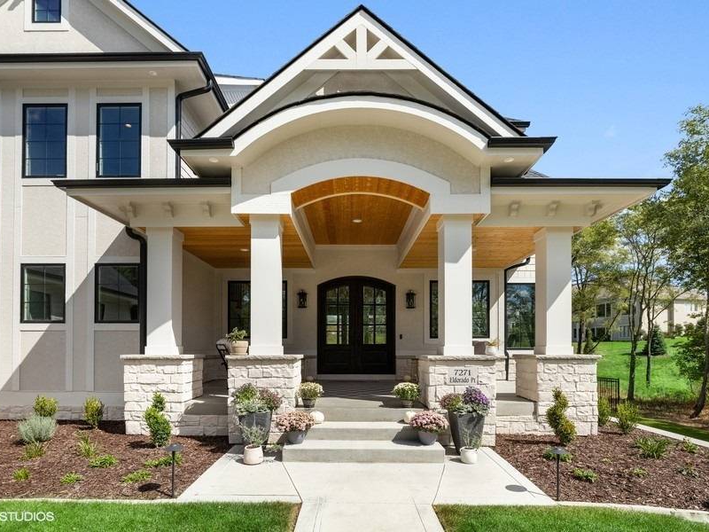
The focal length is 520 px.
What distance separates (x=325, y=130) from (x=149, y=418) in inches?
202

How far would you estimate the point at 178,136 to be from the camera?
10.9 meters

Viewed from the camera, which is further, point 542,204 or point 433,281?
point 433,281

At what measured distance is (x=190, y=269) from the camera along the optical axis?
39.4ft

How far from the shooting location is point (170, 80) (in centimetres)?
1084

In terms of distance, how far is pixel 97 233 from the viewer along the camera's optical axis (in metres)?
10.7

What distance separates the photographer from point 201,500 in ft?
18.4

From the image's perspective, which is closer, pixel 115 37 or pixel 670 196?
pixel 115 37

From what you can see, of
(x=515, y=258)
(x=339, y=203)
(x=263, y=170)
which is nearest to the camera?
(x=263, y=170)

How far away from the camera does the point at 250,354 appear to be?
811 centimetres

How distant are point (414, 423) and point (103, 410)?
622 cm

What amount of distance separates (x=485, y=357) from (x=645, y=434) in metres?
3.45

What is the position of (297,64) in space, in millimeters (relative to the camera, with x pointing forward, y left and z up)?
(8283, 908, 3193)

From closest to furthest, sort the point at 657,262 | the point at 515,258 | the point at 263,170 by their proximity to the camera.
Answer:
the point at 263,170 → the point at 515,258 → the point at 657,262

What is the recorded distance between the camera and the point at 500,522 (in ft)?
16.5

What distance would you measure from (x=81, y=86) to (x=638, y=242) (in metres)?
18.0

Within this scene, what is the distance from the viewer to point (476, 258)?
12724 millimetres

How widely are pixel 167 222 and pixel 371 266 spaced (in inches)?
250

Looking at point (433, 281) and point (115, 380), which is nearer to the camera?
point (115, 380)

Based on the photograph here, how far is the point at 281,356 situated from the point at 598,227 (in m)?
15.2

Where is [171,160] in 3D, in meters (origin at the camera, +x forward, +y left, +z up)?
(10.73, 3.77, 2.16)

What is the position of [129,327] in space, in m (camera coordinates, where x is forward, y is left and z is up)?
(10.62, 4.59, -1.26)

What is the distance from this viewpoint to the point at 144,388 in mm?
8474
